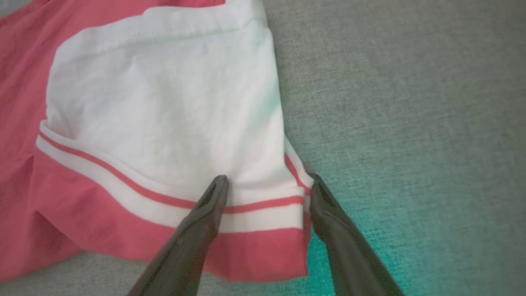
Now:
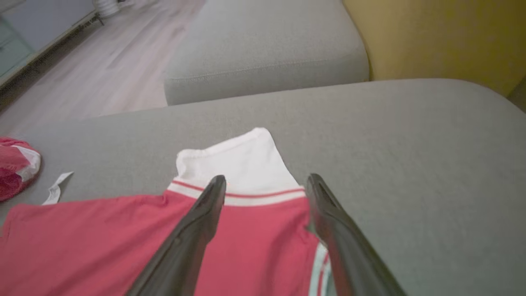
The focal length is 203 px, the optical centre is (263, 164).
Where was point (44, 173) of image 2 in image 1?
out of view
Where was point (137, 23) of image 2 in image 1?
out of view
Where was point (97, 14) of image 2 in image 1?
out of view
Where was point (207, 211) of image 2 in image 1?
on the gripper
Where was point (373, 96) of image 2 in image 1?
out of view
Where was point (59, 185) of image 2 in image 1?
out of view
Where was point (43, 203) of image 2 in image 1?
out of view
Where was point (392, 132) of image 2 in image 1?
out of view
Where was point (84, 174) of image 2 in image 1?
out of view
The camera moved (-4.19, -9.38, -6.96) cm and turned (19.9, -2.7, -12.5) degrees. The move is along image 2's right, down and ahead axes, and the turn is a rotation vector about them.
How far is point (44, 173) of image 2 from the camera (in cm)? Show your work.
Match in image 1: out of view, so can't triangulate
Depth: about 33.2 cm
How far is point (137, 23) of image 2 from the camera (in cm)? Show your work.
Match in image 1: out of view, so can't triangulate
Depth: about 208.0 cm
